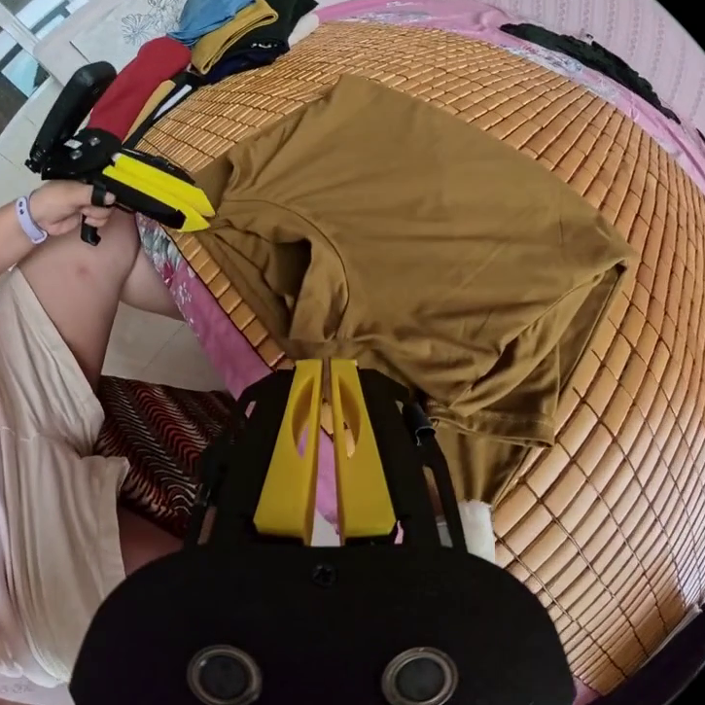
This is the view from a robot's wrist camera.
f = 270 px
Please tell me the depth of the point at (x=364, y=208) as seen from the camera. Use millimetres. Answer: 254 millimetres.
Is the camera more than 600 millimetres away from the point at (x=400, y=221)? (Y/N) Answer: N.
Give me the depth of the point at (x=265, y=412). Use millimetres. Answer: 85 millimetres.
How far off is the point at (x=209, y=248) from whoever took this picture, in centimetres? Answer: 27.5 centimetres.
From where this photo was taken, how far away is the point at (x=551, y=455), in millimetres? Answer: 177 millimetres.
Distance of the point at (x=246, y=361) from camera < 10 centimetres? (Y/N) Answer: N.
